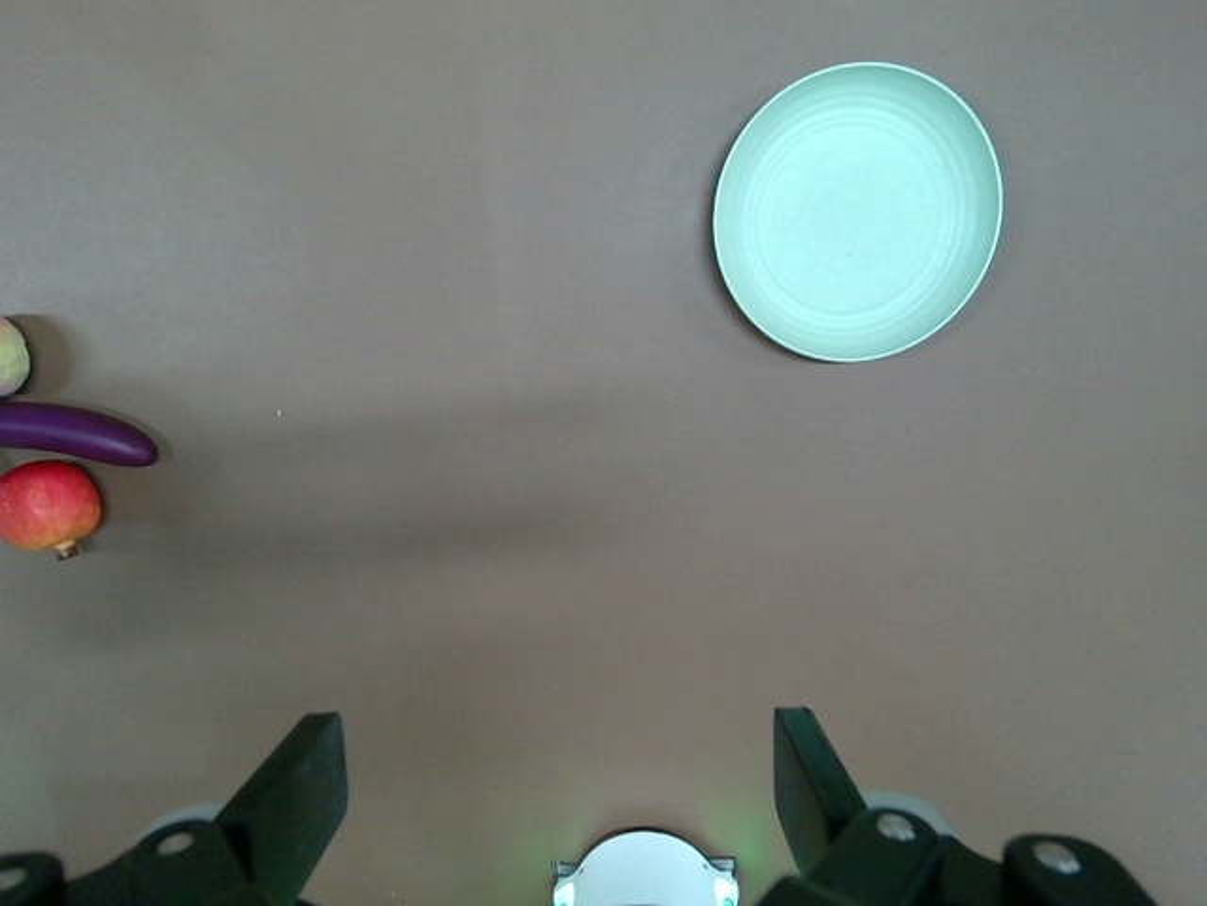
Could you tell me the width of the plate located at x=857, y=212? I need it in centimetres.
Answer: 22.4 centimetres
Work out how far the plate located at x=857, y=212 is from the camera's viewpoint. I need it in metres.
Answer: 0.581 metres
